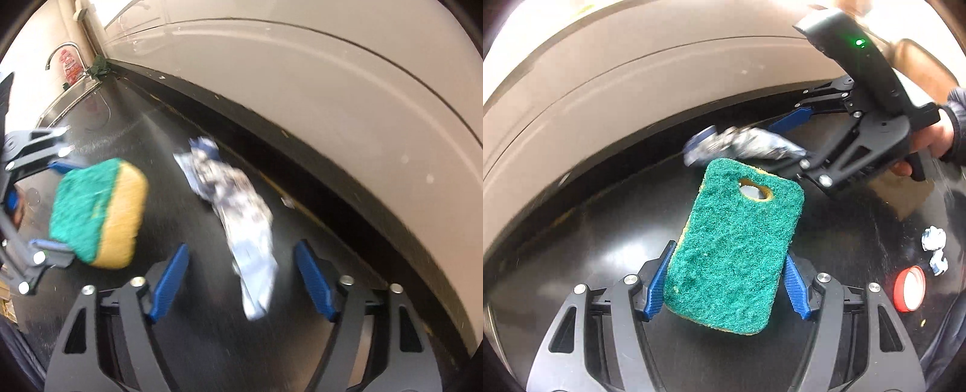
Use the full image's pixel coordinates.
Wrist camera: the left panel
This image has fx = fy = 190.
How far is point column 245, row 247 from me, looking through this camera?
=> Its depth is about 4.4 in.
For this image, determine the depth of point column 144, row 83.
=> I'd say 8.9 in.
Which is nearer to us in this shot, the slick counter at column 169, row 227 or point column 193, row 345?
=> point column 193, row 345
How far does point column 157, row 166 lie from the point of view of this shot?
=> Roughly 6.5 in from the viewpoint.
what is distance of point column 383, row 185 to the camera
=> 3.2 in or so.
